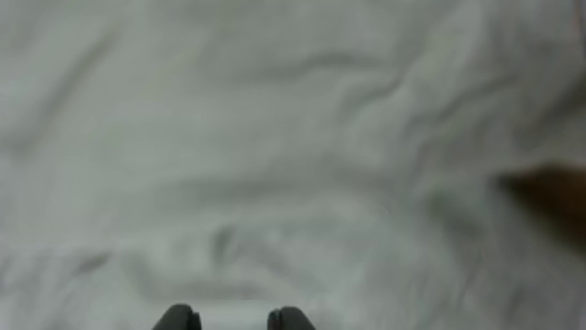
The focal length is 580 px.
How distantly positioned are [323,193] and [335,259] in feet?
0.09

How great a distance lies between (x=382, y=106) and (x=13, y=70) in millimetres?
168

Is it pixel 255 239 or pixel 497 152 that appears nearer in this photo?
pixel 497 152

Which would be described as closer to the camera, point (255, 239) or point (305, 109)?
point (305, 109)

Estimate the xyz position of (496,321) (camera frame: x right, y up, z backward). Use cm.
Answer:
(6.6, -5.1, -20.2)

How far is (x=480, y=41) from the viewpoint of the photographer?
6.69 inches

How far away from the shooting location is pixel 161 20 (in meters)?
0.21

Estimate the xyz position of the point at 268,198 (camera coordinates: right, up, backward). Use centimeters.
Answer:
(-1.0, -1.2, -21.9)

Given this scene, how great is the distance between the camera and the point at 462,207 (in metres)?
0.19

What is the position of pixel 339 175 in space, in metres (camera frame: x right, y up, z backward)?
(0.015, -0.003, -0.204)

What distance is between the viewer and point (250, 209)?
0.738 ft

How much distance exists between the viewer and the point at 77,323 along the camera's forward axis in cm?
29.7

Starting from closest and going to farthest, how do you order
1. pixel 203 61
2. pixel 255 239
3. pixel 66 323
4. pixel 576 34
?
1. pixel 576 34
2. pixel 203 61
3. pixel 255 239
4. pixel 66 323

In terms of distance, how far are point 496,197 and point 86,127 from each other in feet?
0.54

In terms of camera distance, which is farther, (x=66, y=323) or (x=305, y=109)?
(x=66, y=323)

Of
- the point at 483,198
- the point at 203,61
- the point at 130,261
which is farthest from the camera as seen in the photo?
the point at 130,261

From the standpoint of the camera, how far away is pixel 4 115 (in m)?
0.26

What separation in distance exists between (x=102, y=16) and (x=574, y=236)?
0.18m

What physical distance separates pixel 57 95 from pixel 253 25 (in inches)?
4.09

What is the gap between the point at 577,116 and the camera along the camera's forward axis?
168 millimetres

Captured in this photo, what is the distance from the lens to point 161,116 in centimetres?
22.6

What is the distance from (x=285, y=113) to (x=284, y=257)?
0.193ft

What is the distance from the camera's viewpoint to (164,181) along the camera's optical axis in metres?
0.24
